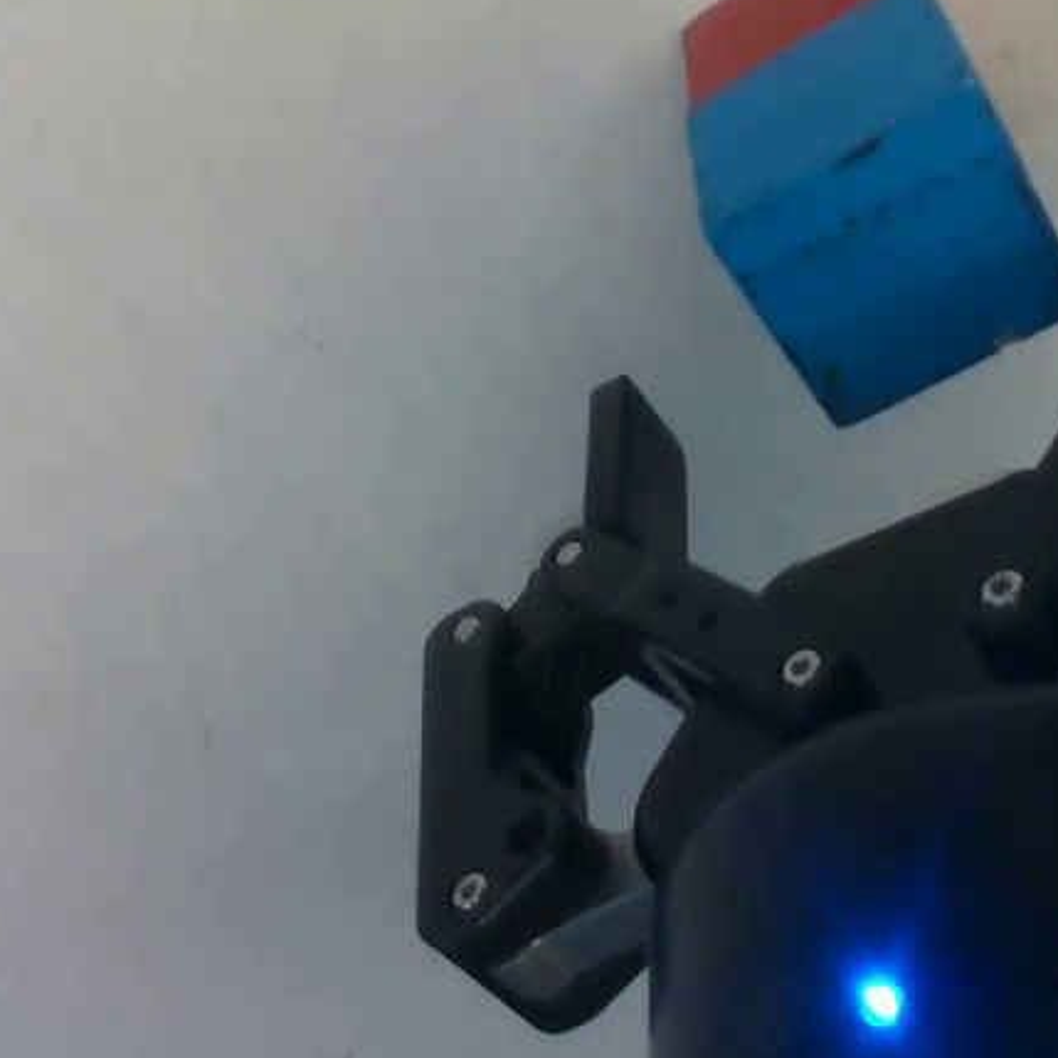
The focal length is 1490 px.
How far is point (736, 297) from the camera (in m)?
0.366
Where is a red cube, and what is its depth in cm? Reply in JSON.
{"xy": [800, 3], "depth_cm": 29.2}
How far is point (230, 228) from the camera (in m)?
0.349
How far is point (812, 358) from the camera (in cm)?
25.9
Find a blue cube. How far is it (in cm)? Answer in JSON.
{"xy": [876, 223], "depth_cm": 24.4}
